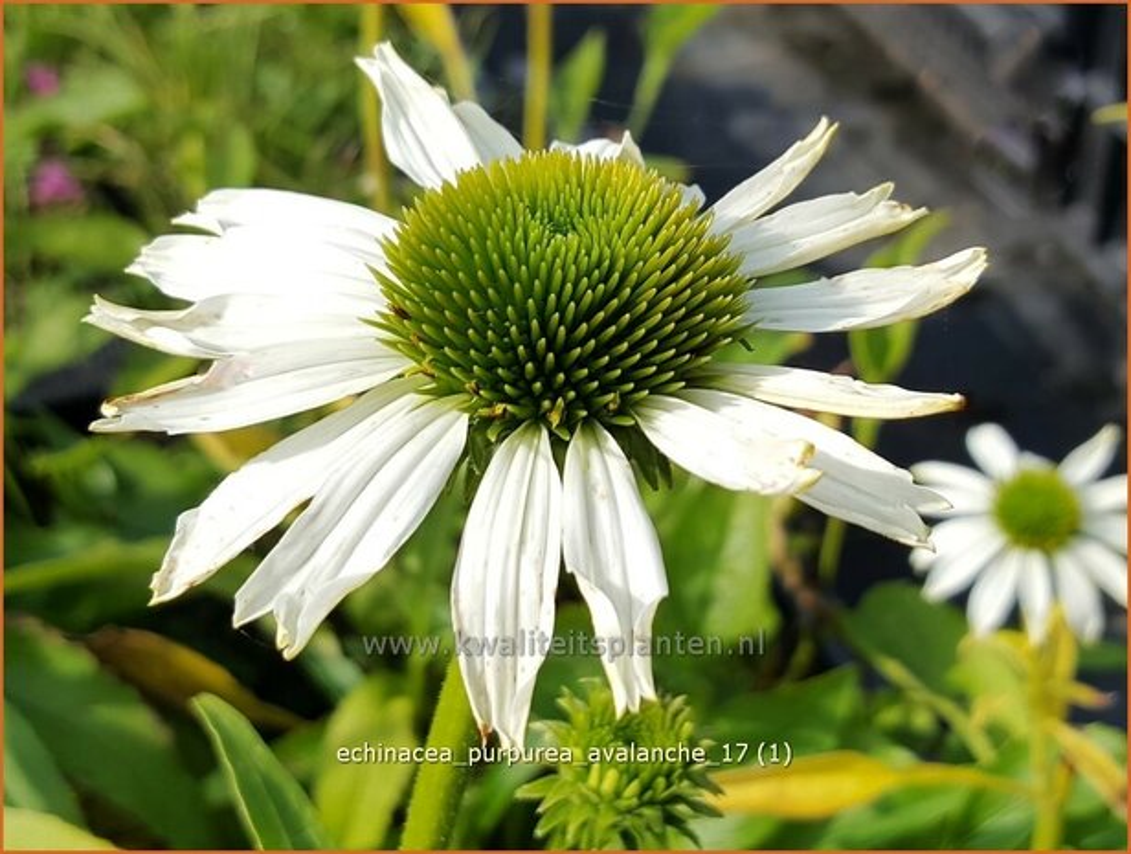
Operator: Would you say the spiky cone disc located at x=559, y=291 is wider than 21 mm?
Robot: Yes
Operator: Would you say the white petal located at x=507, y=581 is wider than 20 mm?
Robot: No
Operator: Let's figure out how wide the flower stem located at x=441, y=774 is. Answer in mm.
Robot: 5 mm
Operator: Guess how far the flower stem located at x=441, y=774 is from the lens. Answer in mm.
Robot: 193 mm
